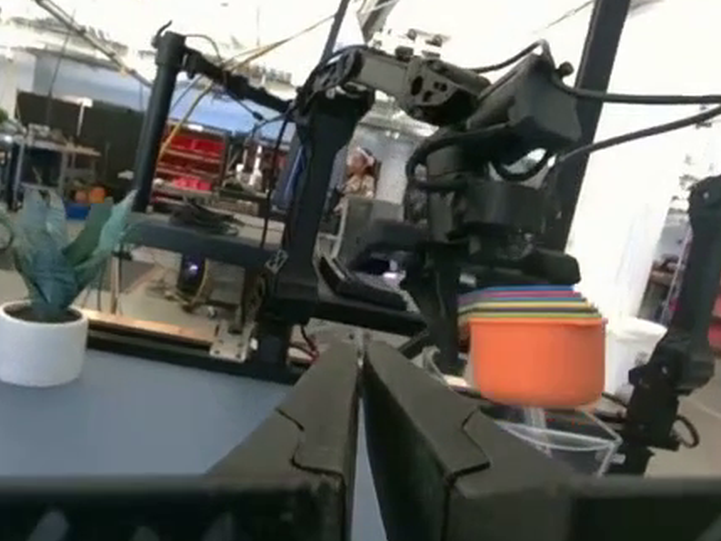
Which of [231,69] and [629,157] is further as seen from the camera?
[629,157]

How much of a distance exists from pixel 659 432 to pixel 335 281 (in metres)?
0.650

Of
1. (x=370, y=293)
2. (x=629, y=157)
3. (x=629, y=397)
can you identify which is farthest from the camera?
(x=629, y=157)

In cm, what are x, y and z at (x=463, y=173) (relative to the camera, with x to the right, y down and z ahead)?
(8.0, -7.7, 44.2)

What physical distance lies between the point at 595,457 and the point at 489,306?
301 millimetres

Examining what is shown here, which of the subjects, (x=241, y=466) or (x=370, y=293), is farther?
(x=370, y=293)

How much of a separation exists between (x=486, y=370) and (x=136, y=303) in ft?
11.338

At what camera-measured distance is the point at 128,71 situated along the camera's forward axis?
179.18 inches

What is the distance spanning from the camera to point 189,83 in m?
1.279

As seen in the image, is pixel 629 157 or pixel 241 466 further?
pixel 629 157

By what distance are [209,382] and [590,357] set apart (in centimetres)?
50.0

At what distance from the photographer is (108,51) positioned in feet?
14.709

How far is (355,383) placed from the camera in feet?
0.277

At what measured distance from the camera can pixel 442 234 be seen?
426 millimetres

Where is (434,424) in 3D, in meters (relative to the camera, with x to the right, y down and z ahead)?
(0.009, 0.020, 0.071)

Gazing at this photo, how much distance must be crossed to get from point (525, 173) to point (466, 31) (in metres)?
4.412

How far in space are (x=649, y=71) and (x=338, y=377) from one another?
14.879 ft

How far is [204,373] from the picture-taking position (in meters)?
0.711

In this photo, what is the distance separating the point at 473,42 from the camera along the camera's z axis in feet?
14.561

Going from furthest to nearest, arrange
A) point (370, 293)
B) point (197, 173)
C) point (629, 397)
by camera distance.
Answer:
point (197, 173)
point (370, 293)
point (629, 397)

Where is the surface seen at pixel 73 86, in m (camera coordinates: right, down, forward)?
(-2.478, -1.587, 4.456)

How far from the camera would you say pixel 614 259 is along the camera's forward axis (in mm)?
3831

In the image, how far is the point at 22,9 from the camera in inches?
169.47
